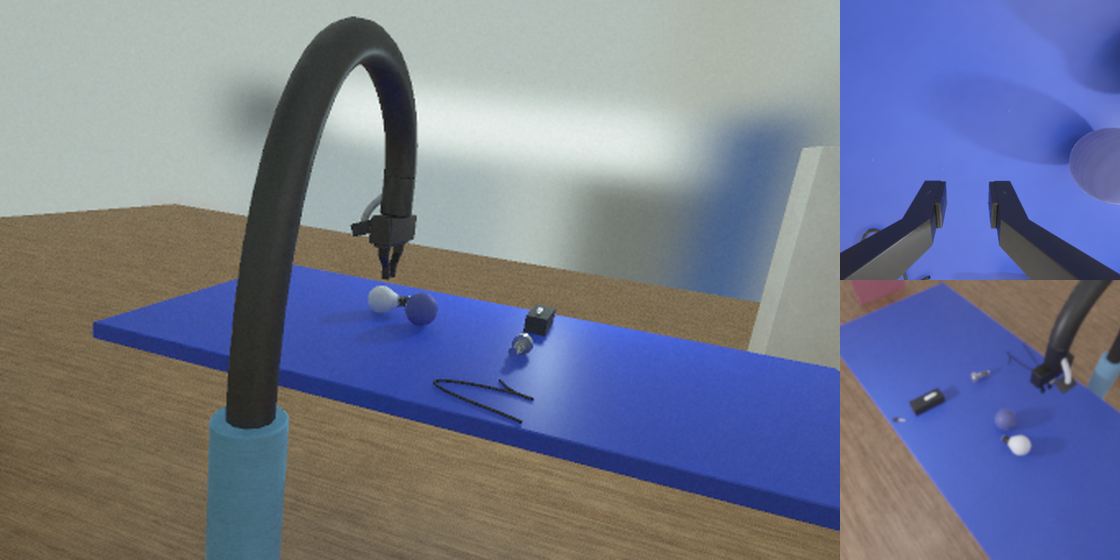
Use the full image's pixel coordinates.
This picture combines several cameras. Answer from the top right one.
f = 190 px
Is 22 centimeters more than the distance from the fingertips to the ball @ x=1116, y=165? Write 1 for yes and 0 for no.

1

